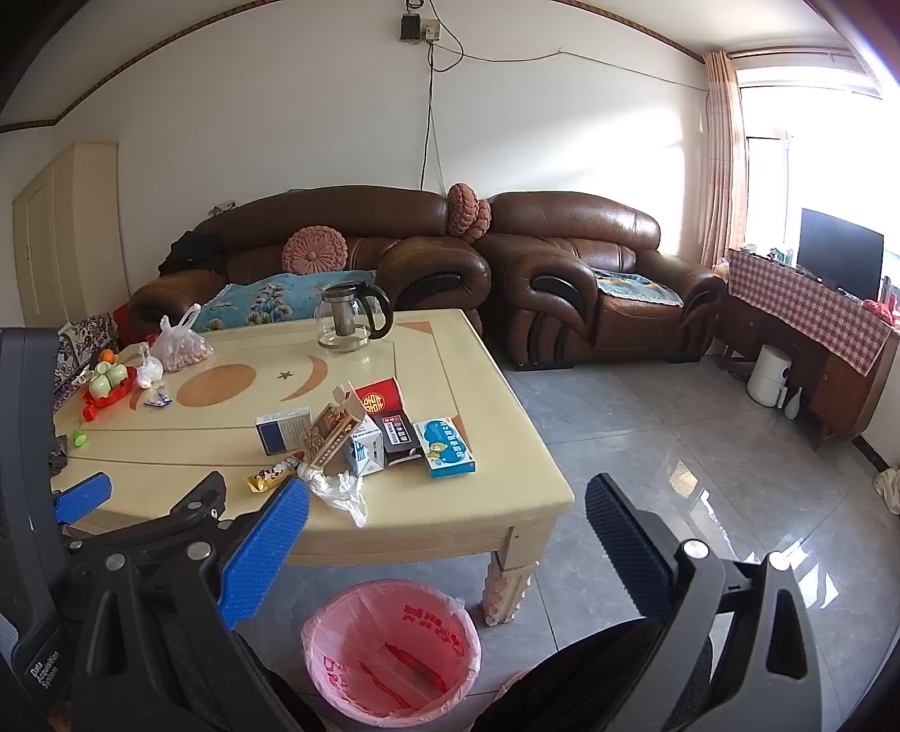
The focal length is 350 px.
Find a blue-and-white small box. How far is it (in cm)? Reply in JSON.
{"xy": [448, 456], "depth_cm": 45.3}
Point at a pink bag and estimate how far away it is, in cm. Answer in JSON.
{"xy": [392, 651], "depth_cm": 57.0}
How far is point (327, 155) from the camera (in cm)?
177.9
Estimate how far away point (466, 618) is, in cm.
43.2
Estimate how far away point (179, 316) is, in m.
1.30
